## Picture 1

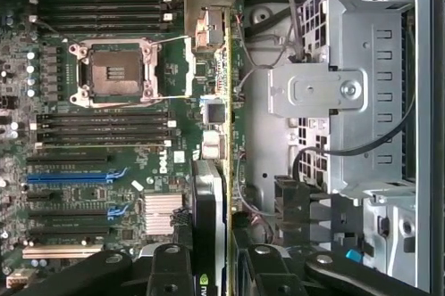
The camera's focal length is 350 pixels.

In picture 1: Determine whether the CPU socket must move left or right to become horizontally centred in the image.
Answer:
right
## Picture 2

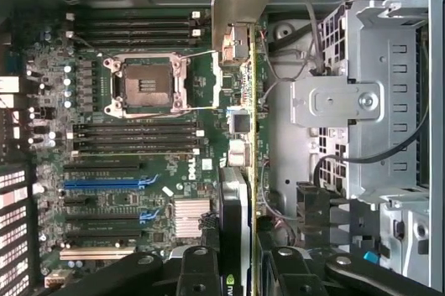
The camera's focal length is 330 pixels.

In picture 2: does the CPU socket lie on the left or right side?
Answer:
left
